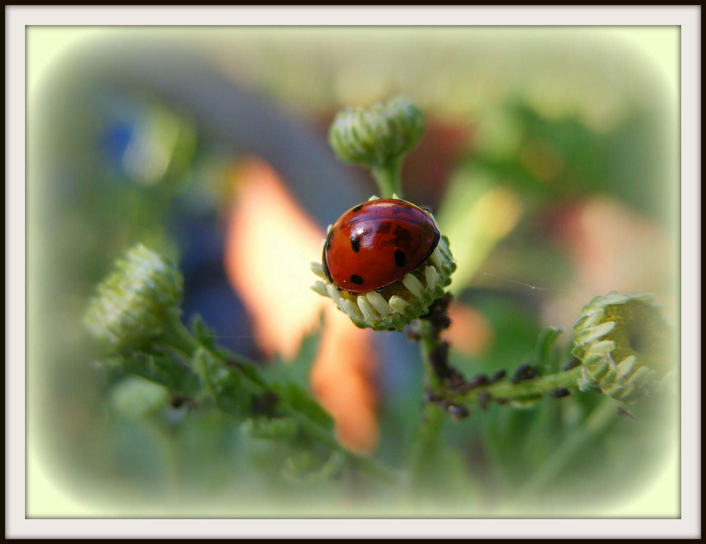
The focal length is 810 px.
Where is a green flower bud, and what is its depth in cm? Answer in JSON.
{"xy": [394, 294], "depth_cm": 4.4}
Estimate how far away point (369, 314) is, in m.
0.04
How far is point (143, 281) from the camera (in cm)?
5.0
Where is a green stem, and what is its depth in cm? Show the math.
Location: (429, 414)
Endpoints: (419, 490), (430, 324)
Span in pixels = sqrt((430 - 419)^2 + (490 - 324)^2) = 166 px
Actual span: about 1.0 cm
Depth = focal length * actual span / span in pixels = 810 * 1.0 / 166 = 4.9 cm
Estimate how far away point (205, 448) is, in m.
0.07
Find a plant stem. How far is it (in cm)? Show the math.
Location: (287, 409)
Endpoints: (170, 324), (394, 483)
Span in pixels = sqrt((394 - 170)^2 + (483 - 324)^2) = 275 px
Actual span: about 1.7 cm
Depth = focal length * actual span / span in pixels = 810 * 1.7 / 275 = 5.0 cm
